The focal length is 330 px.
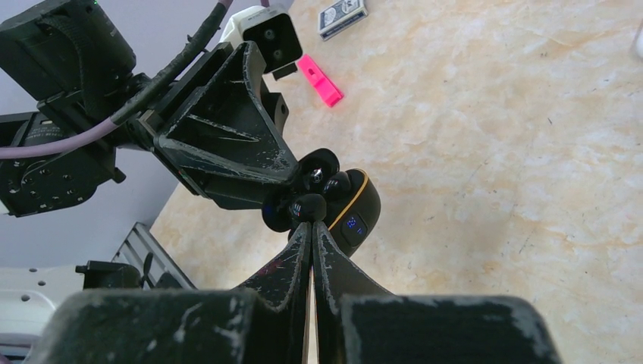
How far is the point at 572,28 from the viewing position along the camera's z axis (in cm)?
33.5

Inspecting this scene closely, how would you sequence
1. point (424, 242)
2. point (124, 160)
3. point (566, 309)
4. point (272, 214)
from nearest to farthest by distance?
point (272, 214) < point (566, 309) < point (424, 242) < point (124, 160)

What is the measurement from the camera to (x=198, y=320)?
33 mm

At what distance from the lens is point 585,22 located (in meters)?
0.330

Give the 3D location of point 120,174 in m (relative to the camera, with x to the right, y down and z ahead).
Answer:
(-0.168, -0.009, 0.273)

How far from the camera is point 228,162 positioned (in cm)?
17.7

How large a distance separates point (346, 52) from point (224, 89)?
37.6cm

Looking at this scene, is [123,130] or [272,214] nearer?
[272,214]

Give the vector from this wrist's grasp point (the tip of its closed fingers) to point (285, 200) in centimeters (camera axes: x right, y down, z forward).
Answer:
(-1.5, -1.2, 2.2)

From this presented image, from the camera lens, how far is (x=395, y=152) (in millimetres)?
396

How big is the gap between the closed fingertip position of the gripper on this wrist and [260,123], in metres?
0.078

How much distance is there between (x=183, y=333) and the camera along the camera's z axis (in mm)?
32

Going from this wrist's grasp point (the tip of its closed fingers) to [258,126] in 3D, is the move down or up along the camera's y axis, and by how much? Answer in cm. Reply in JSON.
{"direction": "up", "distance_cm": 5.4}

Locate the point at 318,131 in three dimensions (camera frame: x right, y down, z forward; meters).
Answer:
(-0.004, -0.079, 0.493)

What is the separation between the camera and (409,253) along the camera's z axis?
331 mm

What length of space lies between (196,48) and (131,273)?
33.7 centimetres

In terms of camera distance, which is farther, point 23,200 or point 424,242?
point 424,242

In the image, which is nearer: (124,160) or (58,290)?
(58,290)

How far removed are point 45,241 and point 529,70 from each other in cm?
80.5

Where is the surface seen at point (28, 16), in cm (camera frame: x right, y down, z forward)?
(-17.8, -10.2, 19.7)

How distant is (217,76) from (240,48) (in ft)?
0.097

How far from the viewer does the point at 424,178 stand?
0.358m

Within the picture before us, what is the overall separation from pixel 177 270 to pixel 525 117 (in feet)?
1.749

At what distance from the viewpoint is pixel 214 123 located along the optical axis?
0.629 feet

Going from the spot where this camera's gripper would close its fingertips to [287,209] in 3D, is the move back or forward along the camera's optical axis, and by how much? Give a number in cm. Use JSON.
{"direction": "forward", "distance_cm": 2.0}

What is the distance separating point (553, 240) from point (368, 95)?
291 mm

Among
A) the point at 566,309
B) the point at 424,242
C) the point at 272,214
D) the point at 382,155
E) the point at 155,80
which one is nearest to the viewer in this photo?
the point at 272,214
